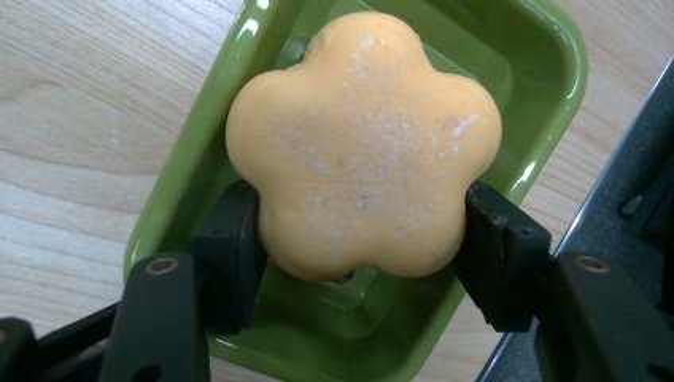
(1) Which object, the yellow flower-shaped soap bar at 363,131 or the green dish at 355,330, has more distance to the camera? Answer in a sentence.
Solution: Between the yellow flower-shaped soap bar at 363,131 and the green dish at 355,330, the more distant from the lens is the green dish.
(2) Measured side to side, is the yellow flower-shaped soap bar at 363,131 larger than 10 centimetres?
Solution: nope
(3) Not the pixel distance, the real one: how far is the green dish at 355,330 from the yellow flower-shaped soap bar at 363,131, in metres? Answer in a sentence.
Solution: Measured in 3D, the distance from the green dish at 355,330 to the yellow flower-shaped soap bar at 363,131 is 0.085 metres.
